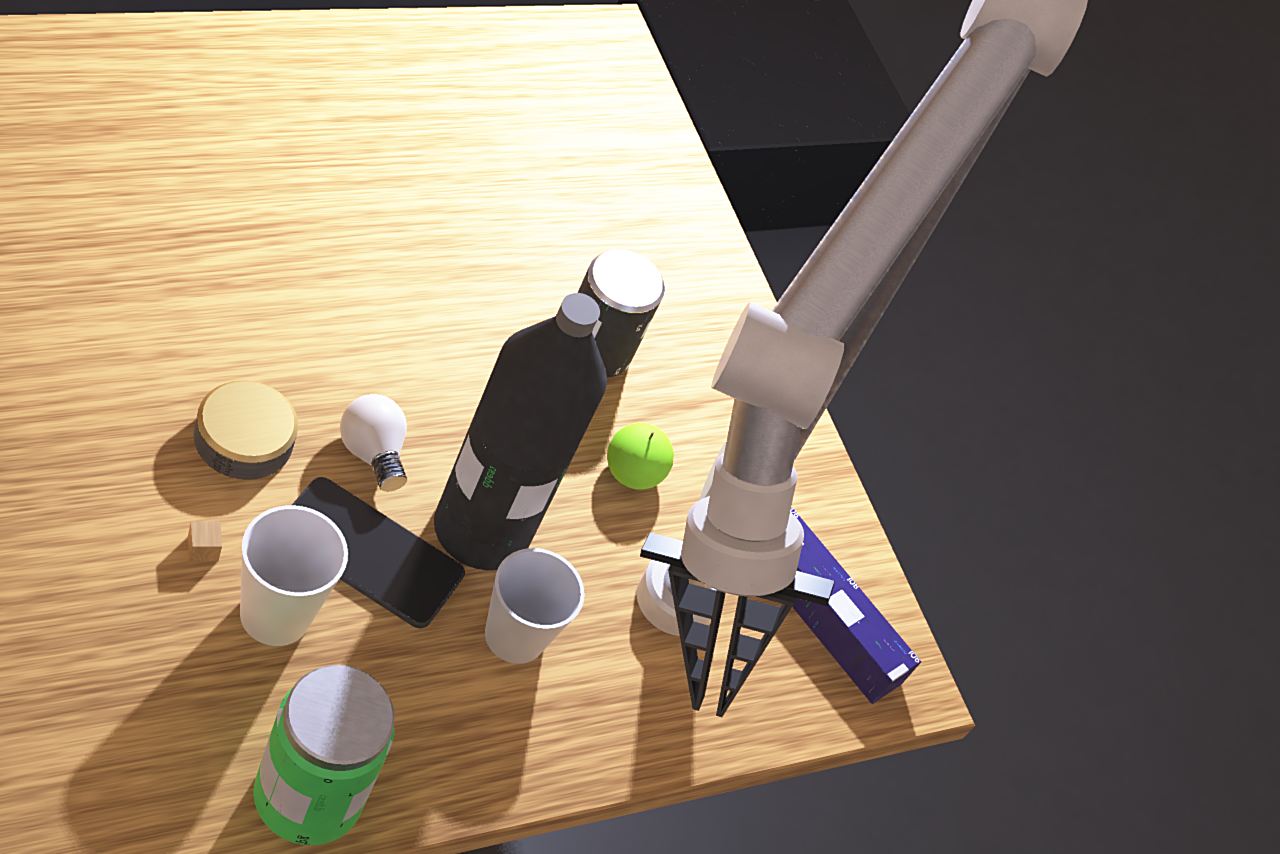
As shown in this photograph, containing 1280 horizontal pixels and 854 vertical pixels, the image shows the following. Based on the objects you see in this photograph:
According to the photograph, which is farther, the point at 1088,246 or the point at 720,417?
the point at 1088,246

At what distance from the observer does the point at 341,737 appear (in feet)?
4.336

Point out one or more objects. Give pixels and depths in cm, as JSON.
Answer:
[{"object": "can", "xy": [622, 304], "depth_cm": 168.7}]

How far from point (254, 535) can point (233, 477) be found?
0.135 m

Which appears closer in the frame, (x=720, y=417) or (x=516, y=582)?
(x=516, y=582)

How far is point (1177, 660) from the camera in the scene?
9.863ft

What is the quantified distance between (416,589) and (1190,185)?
2.597 meters

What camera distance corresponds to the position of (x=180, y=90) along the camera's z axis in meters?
1.822

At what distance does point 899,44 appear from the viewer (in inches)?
146.13

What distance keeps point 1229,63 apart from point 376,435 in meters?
2.960

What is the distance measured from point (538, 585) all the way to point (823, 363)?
1.818 ft

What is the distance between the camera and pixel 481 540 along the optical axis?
157.4 cm

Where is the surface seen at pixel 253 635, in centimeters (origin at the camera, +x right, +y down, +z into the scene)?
(-31.1, 16.8, 150.2)

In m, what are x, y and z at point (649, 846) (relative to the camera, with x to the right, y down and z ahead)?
(0.013, 0.569, 2.530)

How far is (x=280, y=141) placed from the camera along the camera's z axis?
71.80 inches

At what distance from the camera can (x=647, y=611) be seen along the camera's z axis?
5.324ft

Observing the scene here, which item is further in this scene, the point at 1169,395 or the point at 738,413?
the point at 1169,395

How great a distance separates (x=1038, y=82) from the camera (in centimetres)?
377.9
